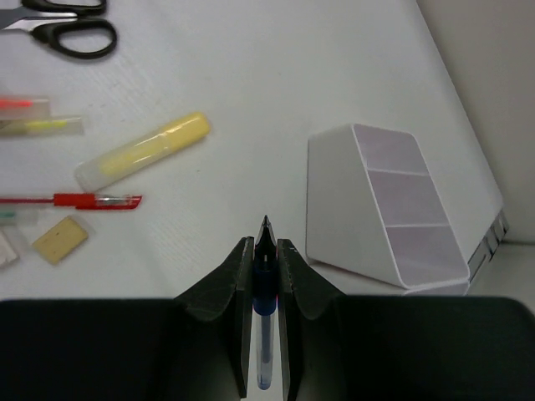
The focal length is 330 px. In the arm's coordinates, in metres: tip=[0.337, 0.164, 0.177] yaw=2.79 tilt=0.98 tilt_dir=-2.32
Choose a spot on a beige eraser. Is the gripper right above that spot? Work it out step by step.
Beige eraser: pixel (65, 236)
Where the gripper would land: (173, 225)
Offset right in the picture ≈ -0.086 m
Offset up in the picture ≈ -0.005 m
Picture right, in the arm's axes = (cos(yaw), sin(yaw)) = (cos(2.79), sin(2.79)) = (-0.939, 0.344)
Picture up, in the arm's axes = (-sin(yaw), cos(yaw)) = (-0.344, -0.939)
Move = offset right × picture right + offset up × picture up = -0.086 × (-0.939, 0.344) + (-0.005) × (-0.344, -0.939) = (0.082, -0.025) m
Goal = tip + move = (0.337, 0.164) + (0.082, -0.025) = (0.419, 0.139) m
Distance to move = √(0.082² + (-0.025)²) = 0.086 m
Lined up (within 0.02 m)? 0.086 ≥ 0.02, so no
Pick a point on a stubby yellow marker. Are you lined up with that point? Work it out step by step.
Stubby yellow marker: pixel (69, 124)
Where the gripper would land: (173, 225)
Offset right in the picture ≈ -0.083 m
Offset up in the picture ≈ 0.084 m
Picture right, in the arm's axes = (cos(yaw), sin(yaw)) = (cos(2.79), sin(2.79)) = (-0.939, 0.344)
Picture up, in the arm's axes = (-sin(yaw), cos(yaw)) = (-0.344, -0.939)
Move = offset right × picture right + offset up × picture up = -0.083 × (-0.939, 0.344) + 0.084 × (-0.344, -0.939) = (0.049, -0.107) m
Goal = tip + move = (0.337, 0.164) + (0.049, -0.107) = (0.386, 0.057) m
Distance to move = √(0.049² + (-0.107)²) = 0.118 m
Lined up (within 0.02 m)? 0.118 ≥ 0.02, so no
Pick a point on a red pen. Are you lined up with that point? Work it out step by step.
Red pen: pixel (78, 200)
Where the gripper would land: (173, 225)
Offset right in the picture ≈ -0.076 m
Offset up in the picture ≈ 0.022 m
Picture right, in the arm's axes = (cos(yaw), sin(yaw)) = (cos(2.79), sin(2.79)) = (-0.939, 0.344)
Picture up, in the arm's axes = (-sin(yaw), cos(yaw)) = (-0.344, -0.939)
Move = offset right × picture right + offset up × picture up = -0.076 × (-0.939, 0.344) + 0.022 × (-0.344, -0.939) = (0.064, -0.047) m
Goal = tip + move = (0.337, 0.164) + (0.064, -0.047) = (0.401, 0.117) m
Distance to move = √(0.064² + (-0.047)²) = 0.079 m
Lined up (within 0.02 m)? 0.079 ≥ 0.02, so no
